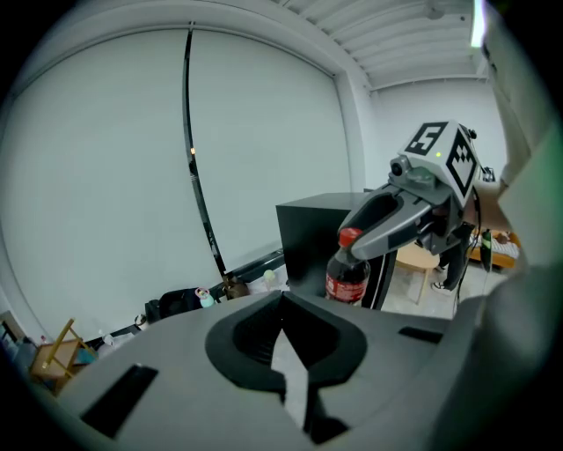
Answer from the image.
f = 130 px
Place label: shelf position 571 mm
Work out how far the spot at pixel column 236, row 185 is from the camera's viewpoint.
Approx. 81.2 centimetres
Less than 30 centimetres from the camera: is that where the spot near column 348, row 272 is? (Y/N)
Y
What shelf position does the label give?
571 mm
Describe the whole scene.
A wide-angle view shows a bright room with large pale panels along one wall and a white ceiling. On the right, a gripper with black-and-white markers on it holds a red-capped bottle of dark drink near a black box-like object. Wooden furniture and assorted items are visible in the background.
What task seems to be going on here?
Gripping and moving a bottle
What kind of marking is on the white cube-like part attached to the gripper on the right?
It has black-and-white square marker patterns.
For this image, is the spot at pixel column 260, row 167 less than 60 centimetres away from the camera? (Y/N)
N
